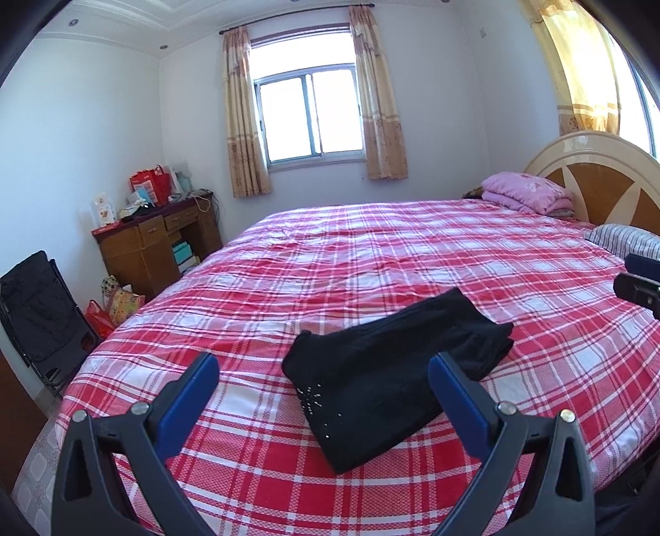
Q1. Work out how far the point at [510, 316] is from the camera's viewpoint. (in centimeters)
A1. 33.6cm

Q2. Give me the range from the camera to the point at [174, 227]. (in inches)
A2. 69.1in

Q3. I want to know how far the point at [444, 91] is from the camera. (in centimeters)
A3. 167.4cm

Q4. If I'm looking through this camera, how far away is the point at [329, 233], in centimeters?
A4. 87.8cm

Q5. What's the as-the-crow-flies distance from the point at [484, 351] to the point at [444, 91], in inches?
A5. 100.7in

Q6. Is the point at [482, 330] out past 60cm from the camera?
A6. no

